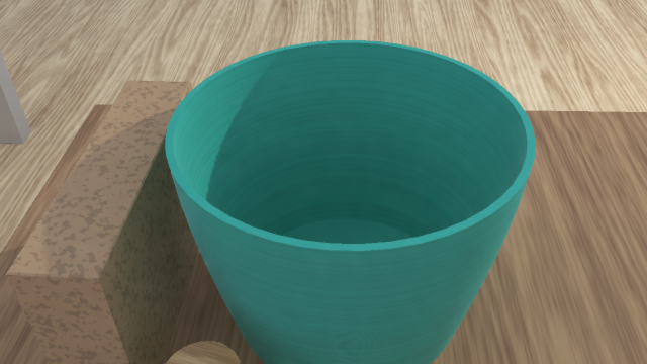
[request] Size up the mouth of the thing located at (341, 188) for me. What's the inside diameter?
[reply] 7.2 inches
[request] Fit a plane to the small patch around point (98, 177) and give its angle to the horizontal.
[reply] 0°
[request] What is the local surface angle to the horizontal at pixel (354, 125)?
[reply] 81°
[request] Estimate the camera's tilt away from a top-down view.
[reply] 51°
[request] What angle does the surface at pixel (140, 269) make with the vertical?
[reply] 0°
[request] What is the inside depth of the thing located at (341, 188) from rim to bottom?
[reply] 5.3 inches
